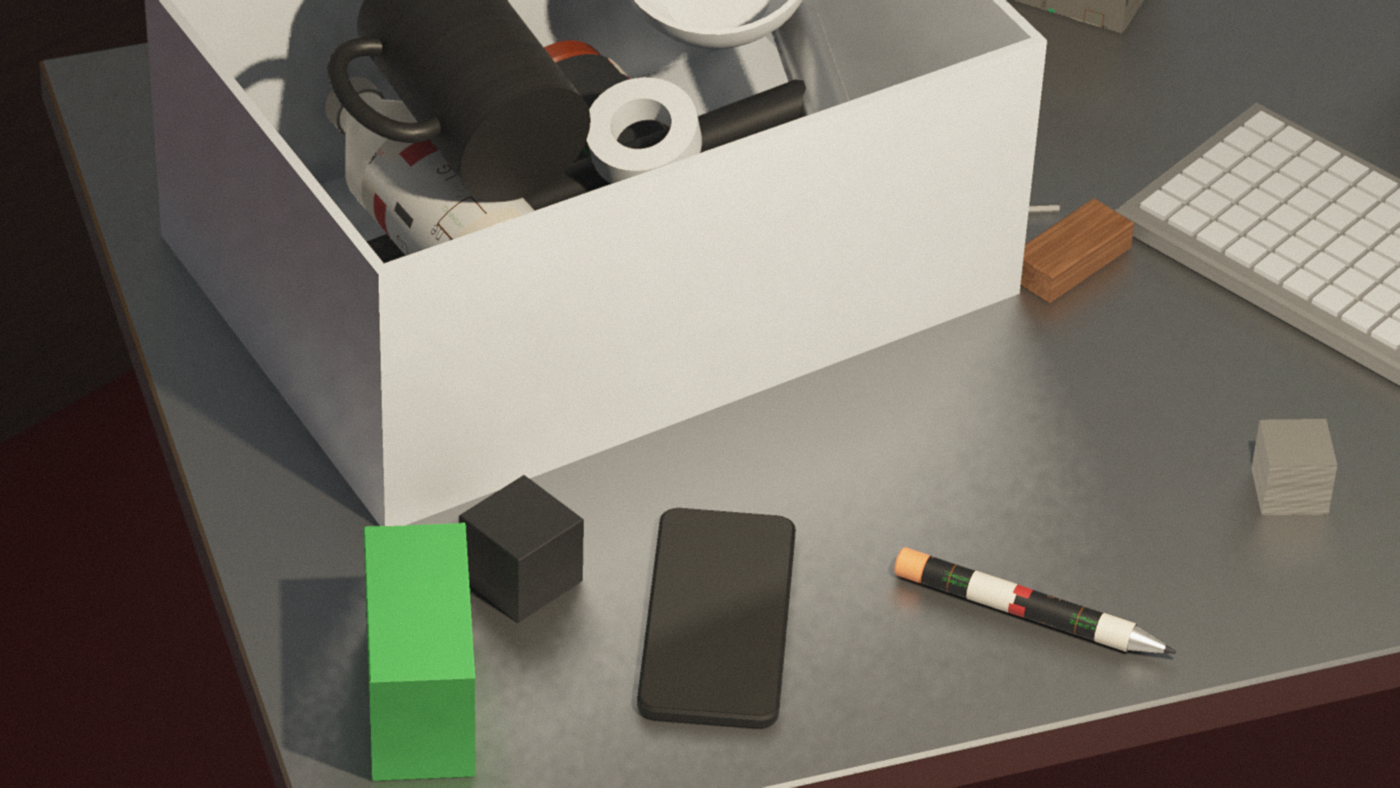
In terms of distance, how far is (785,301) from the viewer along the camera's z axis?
2174mm

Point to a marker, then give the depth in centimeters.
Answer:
[1026, 602], 208.1 centimeters

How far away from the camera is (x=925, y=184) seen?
2175 millimetres

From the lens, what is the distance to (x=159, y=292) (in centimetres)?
225.0

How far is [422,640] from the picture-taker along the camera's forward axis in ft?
6.470

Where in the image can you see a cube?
(1294, 467)

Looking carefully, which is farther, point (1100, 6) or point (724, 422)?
point (1100, 6)

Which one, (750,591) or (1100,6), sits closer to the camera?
(750,591)

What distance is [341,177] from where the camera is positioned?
232.0 cm

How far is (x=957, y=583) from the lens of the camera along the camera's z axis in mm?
2091

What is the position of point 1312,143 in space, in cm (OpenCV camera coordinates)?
(33.8, -13.8, 235.1)

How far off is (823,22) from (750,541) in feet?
1.220

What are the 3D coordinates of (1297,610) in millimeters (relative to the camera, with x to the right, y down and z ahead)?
(295, 107, 2101)

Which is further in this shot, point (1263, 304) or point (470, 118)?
point (1263, 304)

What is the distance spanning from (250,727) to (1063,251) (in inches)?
44.55

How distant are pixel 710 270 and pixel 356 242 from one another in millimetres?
199

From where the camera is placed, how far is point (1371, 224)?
229.6 centimetres

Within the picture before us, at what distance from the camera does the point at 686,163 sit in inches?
81.67

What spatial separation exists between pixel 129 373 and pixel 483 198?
141.7cm
